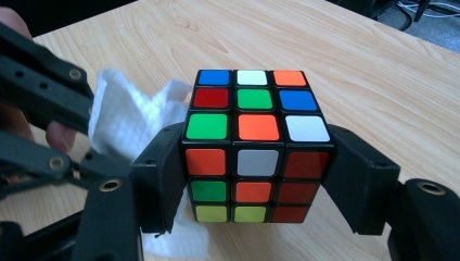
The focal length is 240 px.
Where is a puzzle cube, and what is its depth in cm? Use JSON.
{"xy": [255, 143], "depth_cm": 7.5}
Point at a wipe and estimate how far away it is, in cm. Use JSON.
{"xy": [130, 114], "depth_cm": 10.5}
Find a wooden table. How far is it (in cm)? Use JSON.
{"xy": [381, 71], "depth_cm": 26.0}
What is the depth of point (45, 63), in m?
0.11
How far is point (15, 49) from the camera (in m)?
0.10
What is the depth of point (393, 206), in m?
0.06
